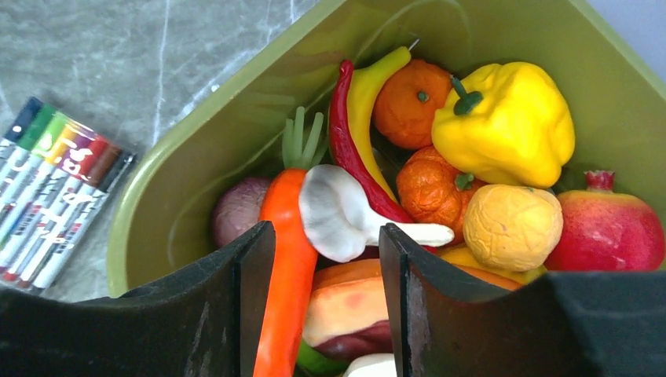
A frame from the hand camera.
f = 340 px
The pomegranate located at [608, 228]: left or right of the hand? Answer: right
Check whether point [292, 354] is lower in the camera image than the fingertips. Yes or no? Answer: yes
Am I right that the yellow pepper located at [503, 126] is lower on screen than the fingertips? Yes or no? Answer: no
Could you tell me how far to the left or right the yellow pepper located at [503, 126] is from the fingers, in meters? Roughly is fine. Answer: right: 0.10
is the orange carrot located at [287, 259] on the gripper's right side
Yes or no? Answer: no
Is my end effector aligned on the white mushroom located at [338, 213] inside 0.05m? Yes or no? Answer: yes
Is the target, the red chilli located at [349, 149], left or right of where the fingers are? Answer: right
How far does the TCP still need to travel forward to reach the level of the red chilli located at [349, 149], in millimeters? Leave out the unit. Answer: 93
